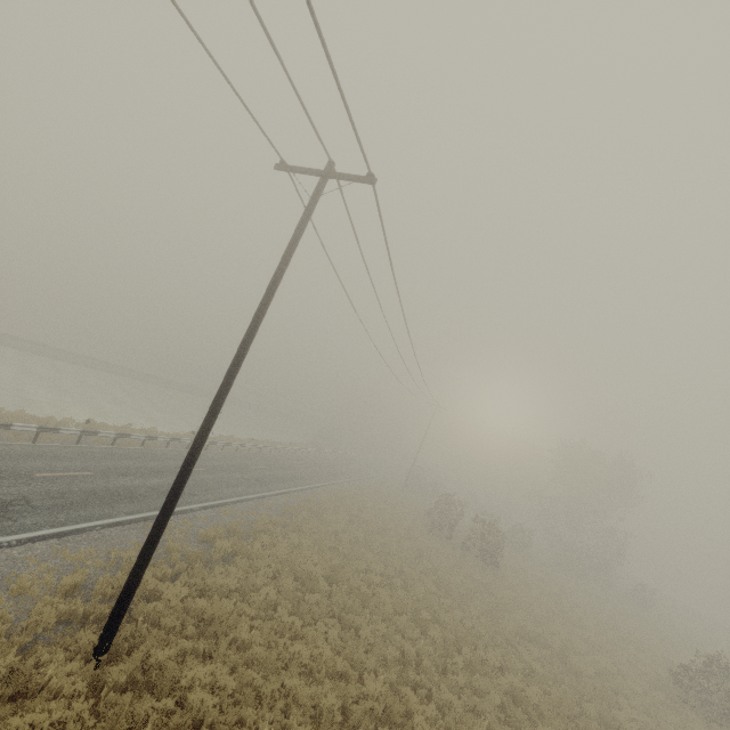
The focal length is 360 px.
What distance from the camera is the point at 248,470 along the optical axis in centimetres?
2630

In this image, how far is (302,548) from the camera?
17000mm

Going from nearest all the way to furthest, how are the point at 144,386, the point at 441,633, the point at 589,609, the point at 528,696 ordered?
1. the point at 528,696
2. the point at 441,633
3. the point at 589,609
4. the point at 144,386

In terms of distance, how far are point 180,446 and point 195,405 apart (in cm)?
3361

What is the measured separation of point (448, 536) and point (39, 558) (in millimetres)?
28825

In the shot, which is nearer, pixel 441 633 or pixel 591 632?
pixel 441 633

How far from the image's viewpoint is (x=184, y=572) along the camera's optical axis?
466 inches

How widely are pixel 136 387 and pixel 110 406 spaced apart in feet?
68.8

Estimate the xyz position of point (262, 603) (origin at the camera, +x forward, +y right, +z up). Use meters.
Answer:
(11.25, -3.15, -7.37)

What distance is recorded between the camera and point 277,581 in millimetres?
13672

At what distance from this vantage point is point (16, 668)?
21.5 feet

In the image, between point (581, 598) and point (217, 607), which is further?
point (581, 598)

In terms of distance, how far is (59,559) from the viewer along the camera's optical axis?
33.0 ft

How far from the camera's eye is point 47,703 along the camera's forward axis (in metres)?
6.21

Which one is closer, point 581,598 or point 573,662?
point 573,662

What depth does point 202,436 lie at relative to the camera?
816 centimetres

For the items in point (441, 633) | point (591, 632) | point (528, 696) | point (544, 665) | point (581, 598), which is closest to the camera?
point (528, 696)
